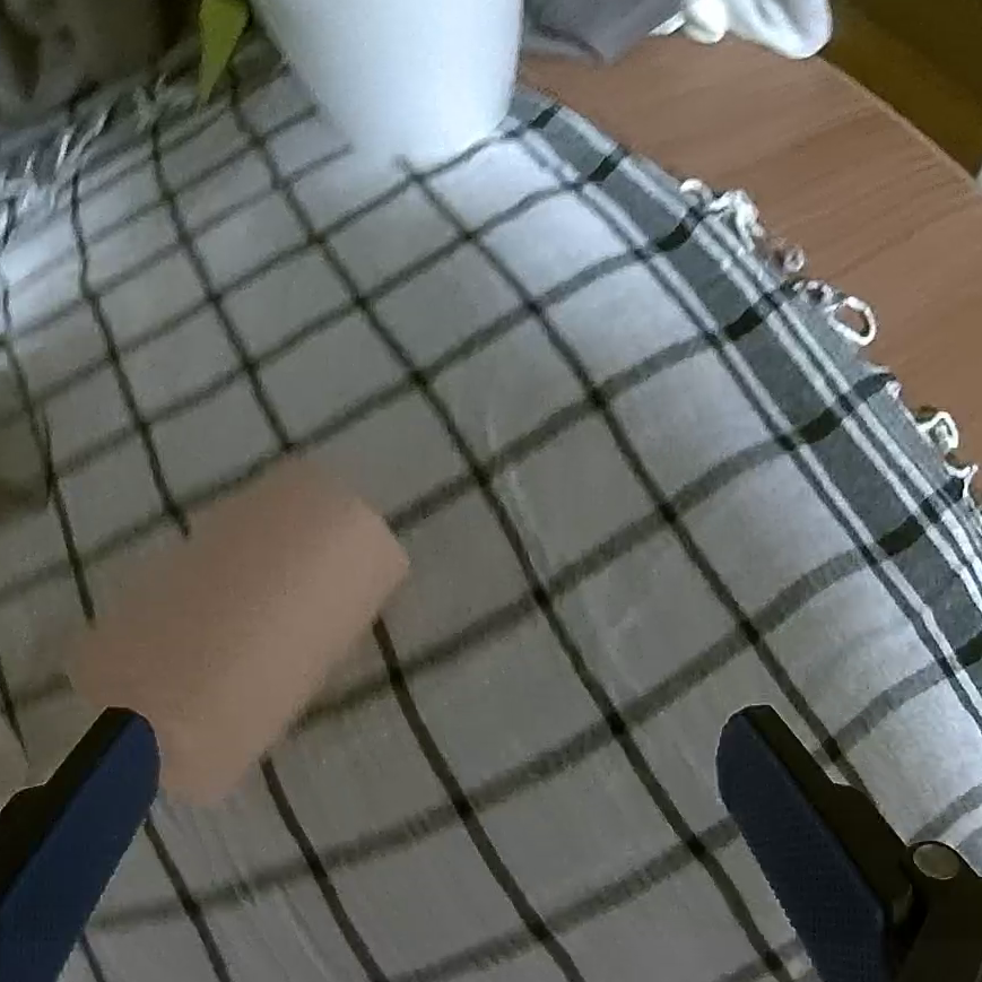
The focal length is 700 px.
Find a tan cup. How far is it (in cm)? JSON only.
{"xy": [234, 623], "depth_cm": 20.1}
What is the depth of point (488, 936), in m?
0.210
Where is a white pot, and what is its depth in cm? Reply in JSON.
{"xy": [391, 10], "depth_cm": 24.9}
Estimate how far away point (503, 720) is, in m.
0.237
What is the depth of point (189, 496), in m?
0.292
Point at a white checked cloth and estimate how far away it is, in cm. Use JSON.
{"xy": [479, 928], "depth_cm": 21.1}
